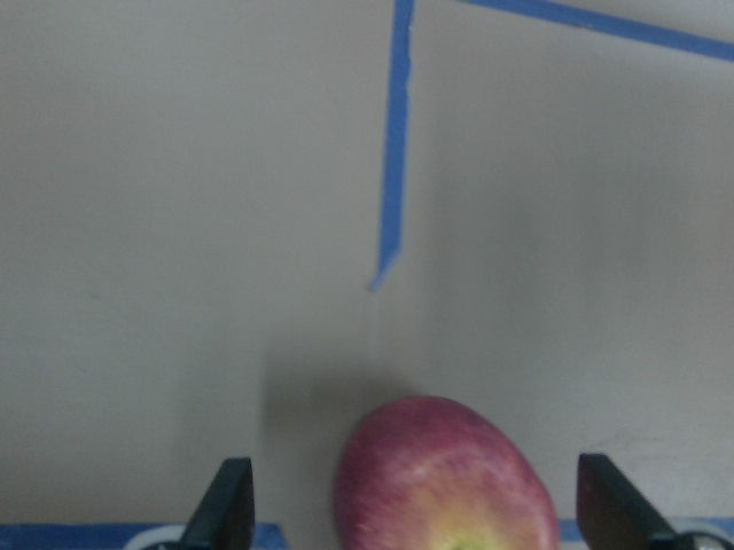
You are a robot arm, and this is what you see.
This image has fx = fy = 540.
- Please identify which of pixel [311, 87] and pixel [375, 462] is nearest the camera.
[1] pixel [375, 462]
[2] pixel [311, 87]
- [1] pixel [375, 462]
- Please identify which of pixel [5, 337] and pixel [602, 62] is nearest the camera.
[1] pixel [602, 62]
[2] pixel [5, 337]
- [2] pixel [5, 337]
- Estimate the camera's range to pixel [114, 408].
[1] 204 millimetres
[2] 102 millimetres
[3] 406 millimetres
- [1] 204 millimetres
- Looking at this photo, what's the depth of pixel [396, 367]?
[1] 53 millimetres
[2] 227 millimetres
[3] 110 millimetres
- [2] 227 millimetres
- Report the depth value at pixel [435, 295].
[1] 231 millimetres
[2] 477 millimetres
- [1] 231 millimetres
- Estimate, in the real 3D scene, the distance from pixel [602, 62] to pixel [311, 87].
[1] 137 millimetres
[2] 78 millimetres
- [1] 137 millimetres
- Measure the straight-line distance from pixel [114, 408] to pixel [435, 295].
[1] 85 millimetres
[2] 135 millimetres
- [2] 135 millimetres
